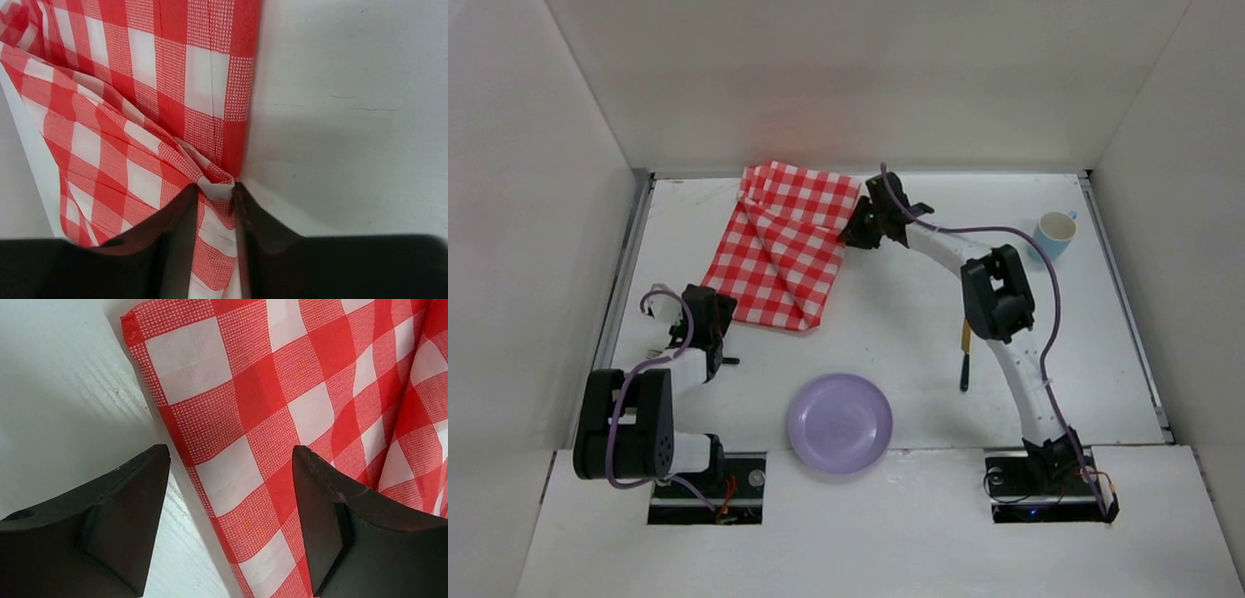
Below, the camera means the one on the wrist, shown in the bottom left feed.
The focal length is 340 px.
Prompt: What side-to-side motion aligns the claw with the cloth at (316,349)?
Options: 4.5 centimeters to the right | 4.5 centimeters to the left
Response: 4.5 centimeters to the right

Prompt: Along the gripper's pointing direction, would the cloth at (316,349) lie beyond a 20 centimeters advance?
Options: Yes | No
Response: No

